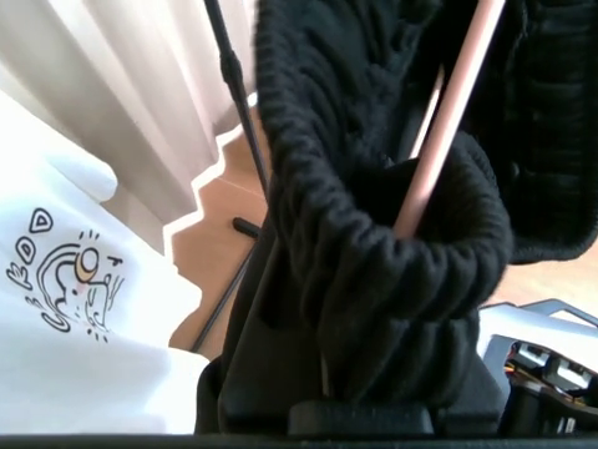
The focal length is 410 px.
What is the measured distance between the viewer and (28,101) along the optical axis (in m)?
0.77

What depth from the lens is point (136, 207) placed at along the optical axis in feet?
4.05

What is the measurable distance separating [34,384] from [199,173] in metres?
1.08

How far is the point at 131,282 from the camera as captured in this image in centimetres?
69.0

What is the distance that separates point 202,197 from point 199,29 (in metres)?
0.61

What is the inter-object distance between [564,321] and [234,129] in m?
1.19

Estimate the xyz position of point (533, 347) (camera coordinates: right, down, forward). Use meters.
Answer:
(0.588, 0.308, 0.991)

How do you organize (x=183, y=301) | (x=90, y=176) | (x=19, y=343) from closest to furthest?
(x=19, y=343)
(x=90, y=176)
(x=183, y=301)

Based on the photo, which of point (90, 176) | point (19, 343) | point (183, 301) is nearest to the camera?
point (19, 343)

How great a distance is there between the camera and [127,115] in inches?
39.57

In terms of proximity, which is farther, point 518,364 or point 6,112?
point 518,364

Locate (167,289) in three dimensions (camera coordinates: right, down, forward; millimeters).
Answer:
(-263, 130, 803)

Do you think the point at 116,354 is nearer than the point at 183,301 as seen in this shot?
Yes

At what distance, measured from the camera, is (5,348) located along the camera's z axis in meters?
0.39

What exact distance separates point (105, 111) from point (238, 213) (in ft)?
2.01

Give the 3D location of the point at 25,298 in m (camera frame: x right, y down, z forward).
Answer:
(-0.303, 0.082, 0.444)

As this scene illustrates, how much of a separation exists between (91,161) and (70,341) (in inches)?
10.99

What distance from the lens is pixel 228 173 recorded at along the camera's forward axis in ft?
5.06

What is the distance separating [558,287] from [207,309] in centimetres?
111.6

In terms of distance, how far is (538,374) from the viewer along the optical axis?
99.9 centimetres

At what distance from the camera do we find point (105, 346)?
1.726 ft

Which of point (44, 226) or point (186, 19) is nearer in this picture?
point (44, 226)

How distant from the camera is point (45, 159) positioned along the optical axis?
52.6 centimetres
